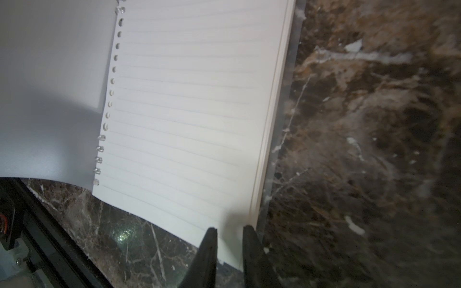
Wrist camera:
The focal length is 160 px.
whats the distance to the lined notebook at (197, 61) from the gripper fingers approximately 10.9 centimetres
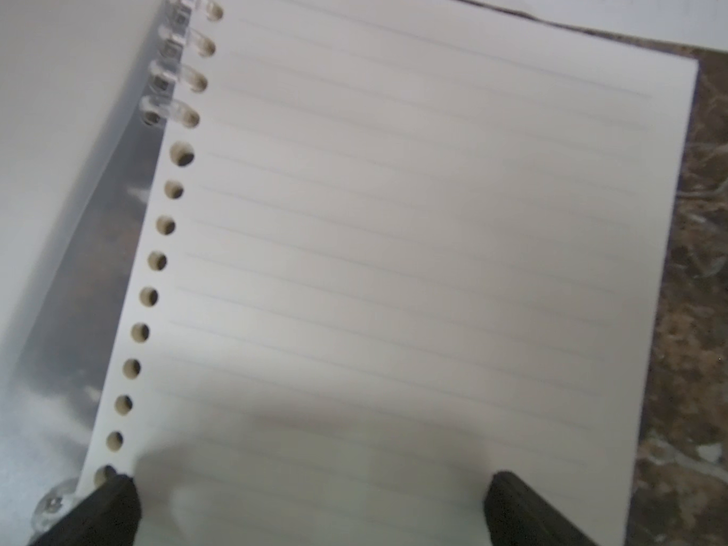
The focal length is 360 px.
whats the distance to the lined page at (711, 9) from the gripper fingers approximately 18.2 centimetres
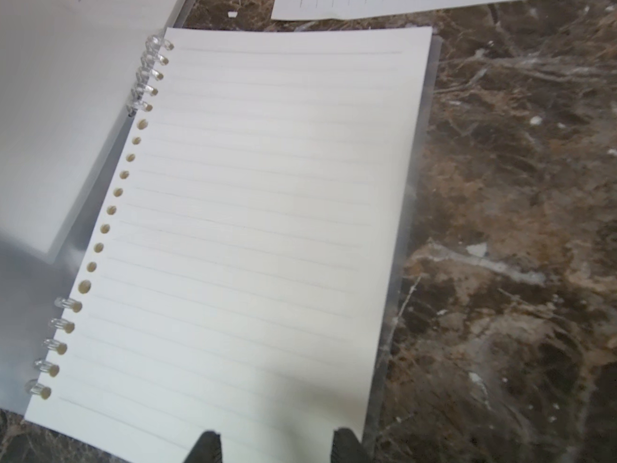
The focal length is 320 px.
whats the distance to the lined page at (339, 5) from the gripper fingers approximately 20.0 centimetres
